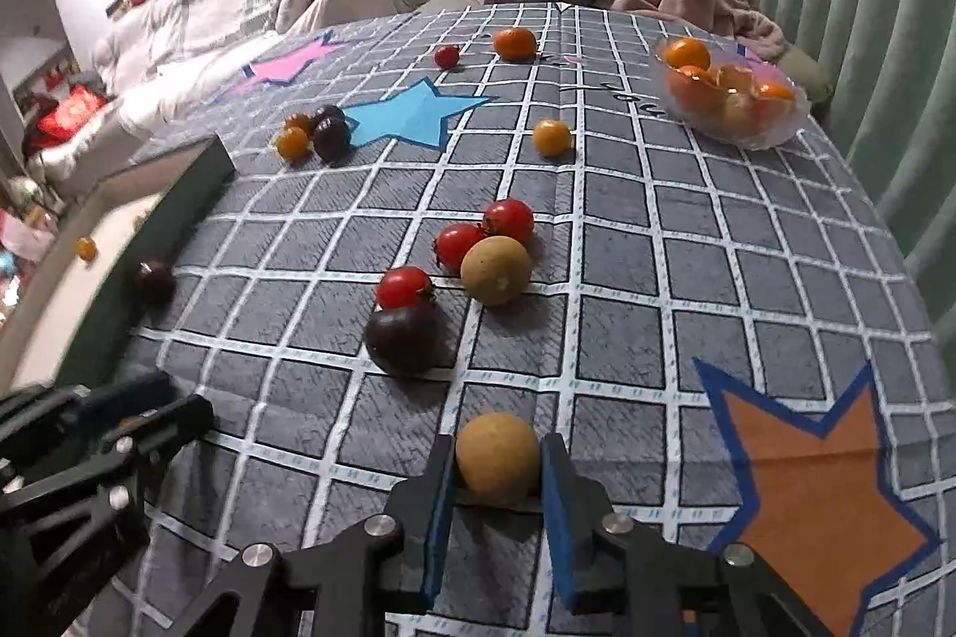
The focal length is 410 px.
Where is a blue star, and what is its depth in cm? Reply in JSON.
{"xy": [414, 115], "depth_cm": 25.4}
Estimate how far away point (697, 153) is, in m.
0.217
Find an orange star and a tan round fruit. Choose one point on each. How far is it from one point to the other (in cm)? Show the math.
Orange star: pixel (821, 513), depth ≈ 10.6 cm
Tan round fruit: pixel (496, 448), depth ≈ 11.0 cm
Gap in the image plane ≈ 12.5 cm
Depth gap = 11.0 − 10.6 = 0.4 cm
Total distance = √(gap in the image plane² + depth gap²) = √(12.5² + 0.4²) = 12.5 cm
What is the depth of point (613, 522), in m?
0.079
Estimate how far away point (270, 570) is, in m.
0.061
